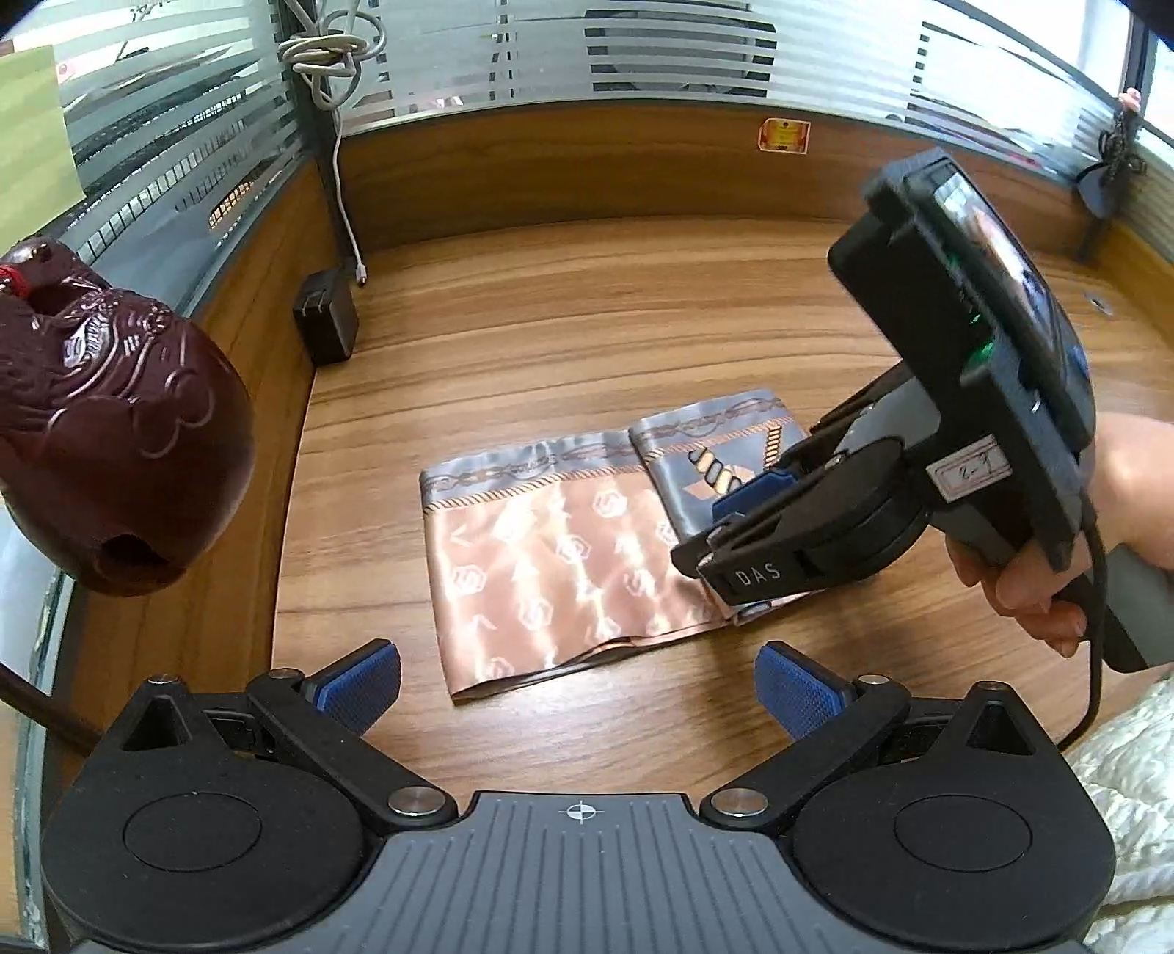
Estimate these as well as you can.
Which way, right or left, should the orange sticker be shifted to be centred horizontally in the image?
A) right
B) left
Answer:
B
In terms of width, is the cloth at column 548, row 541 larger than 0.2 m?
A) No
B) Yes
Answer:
A
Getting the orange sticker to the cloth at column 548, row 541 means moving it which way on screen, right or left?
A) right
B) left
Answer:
B
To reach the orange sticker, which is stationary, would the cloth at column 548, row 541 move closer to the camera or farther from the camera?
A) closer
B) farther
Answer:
B
